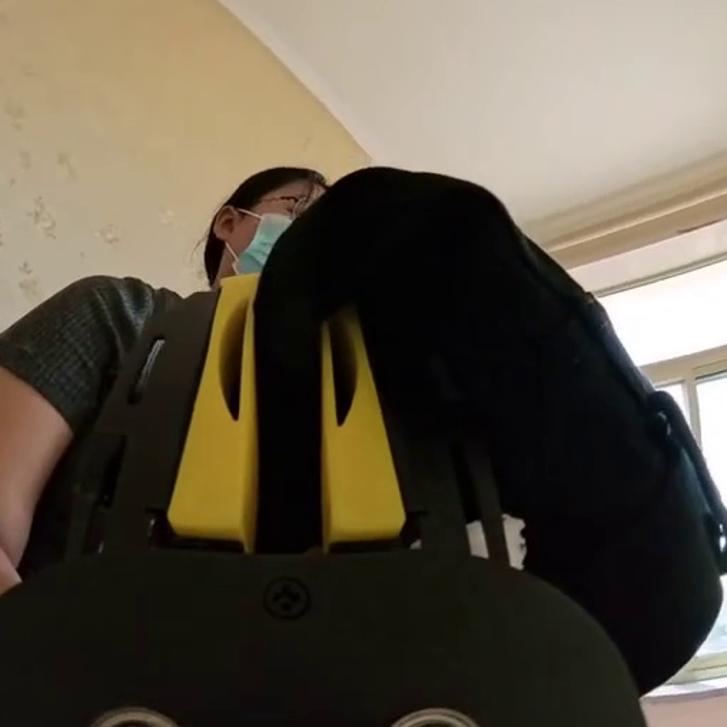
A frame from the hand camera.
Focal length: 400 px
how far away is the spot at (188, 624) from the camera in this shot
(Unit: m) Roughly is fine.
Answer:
0.04 metres
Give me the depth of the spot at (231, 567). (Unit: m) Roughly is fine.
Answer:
0.05 metres
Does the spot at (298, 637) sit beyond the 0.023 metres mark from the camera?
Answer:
Yes
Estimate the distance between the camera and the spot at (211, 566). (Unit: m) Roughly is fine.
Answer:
0.05 metres
